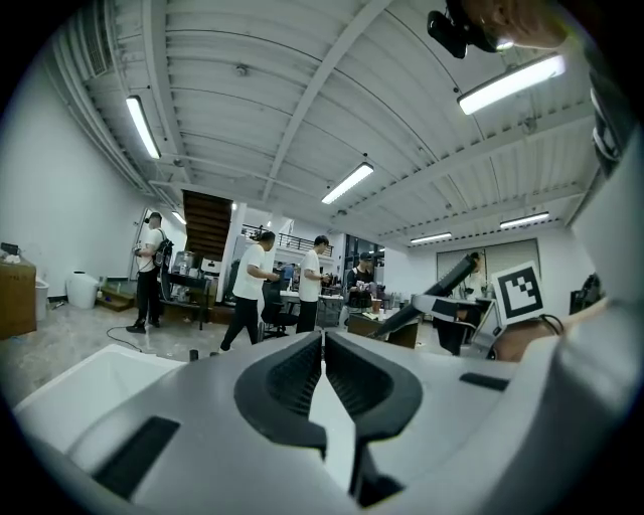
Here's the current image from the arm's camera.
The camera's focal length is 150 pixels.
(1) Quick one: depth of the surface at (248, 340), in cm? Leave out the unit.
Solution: 219.5
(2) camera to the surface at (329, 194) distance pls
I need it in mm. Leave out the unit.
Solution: 2553
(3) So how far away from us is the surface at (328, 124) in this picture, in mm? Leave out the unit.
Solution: 1540
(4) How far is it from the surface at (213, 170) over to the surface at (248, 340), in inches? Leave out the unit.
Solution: 129.4
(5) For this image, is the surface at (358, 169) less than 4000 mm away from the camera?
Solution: yes
